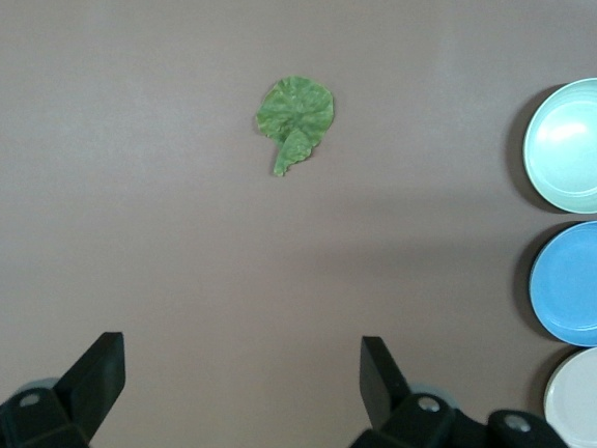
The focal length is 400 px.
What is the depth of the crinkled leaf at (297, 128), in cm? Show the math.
Real span ~ 10.3 cm
Edges: (263, 100), (317, 144)
Span in pixels = sqrt((317 - 263)**2 + (144 - 100)**2) = 70 px
Distance from the camera = focal length * real span / span in pixels = 400 * 10.3 / 70 = 58.9 cm
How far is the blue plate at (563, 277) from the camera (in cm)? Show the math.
Real span ~ 17.4 cm
Edges: (563, 231), (563, 340)
Span in pixels = 340 - 231 = 109 px
Distance from the camera = focal length * real span / span in pixels = 400 * 17.4 / 109 = 63.9 cm
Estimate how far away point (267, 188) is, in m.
0.614
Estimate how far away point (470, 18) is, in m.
0.591
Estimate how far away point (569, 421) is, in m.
0.646
